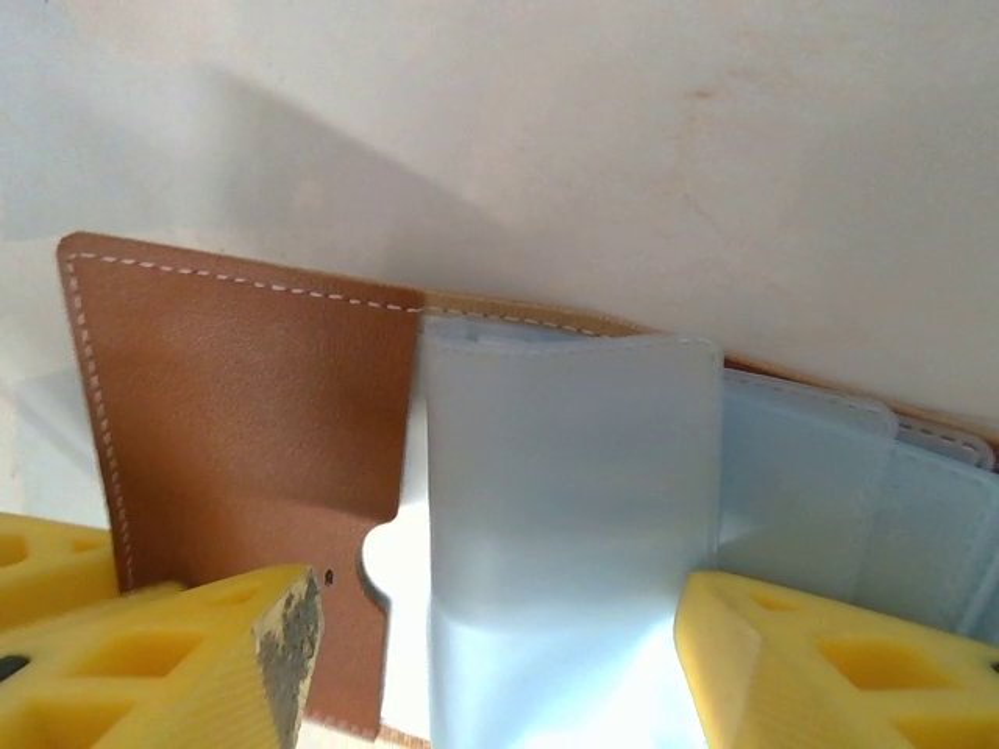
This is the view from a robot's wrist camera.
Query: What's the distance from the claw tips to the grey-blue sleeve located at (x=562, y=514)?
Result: 1.6 cm from the fingertips.
